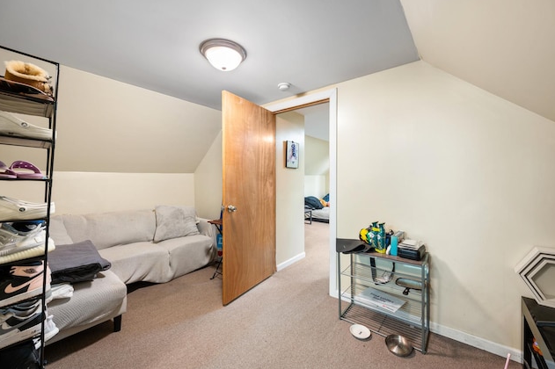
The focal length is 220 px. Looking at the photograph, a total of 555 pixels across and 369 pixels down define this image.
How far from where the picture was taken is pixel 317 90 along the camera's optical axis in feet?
7.79

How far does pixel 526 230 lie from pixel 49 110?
2.92 metres

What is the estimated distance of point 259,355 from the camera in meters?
1.53

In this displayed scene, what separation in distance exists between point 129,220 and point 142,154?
35.3 inches

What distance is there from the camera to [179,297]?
226cm

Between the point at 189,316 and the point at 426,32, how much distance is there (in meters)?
2.74

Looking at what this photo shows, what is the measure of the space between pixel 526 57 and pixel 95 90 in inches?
124

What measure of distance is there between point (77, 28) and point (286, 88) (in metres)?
1.63

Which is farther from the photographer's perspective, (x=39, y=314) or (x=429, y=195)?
(x=429, y=195)

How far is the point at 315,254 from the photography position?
3.58m

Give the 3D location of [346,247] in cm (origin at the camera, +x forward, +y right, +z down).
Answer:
(182, 56, 51)

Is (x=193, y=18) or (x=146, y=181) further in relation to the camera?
(x=146, y=181)

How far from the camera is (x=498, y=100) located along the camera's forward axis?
1506mm

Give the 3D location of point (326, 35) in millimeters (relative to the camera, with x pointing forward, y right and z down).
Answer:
(1479, 327, -989)

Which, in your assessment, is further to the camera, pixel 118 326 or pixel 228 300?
pixel 228 300

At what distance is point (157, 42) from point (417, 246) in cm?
235

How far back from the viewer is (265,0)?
118 centimetres

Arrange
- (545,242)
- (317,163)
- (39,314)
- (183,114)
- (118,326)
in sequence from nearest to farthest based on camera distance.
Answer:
(39,314)
(545,242)
(118,326)
(183,114)
(317,163)

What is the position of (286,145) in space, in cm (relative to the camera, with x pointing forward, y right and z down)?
(299, 12, -52)

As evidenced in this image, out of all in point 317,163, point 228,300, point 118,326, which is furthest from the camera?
point 317,163

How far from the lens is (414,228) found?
1.84m

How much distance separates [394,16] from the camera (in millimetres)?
1302

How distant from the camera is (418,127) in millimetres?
1811
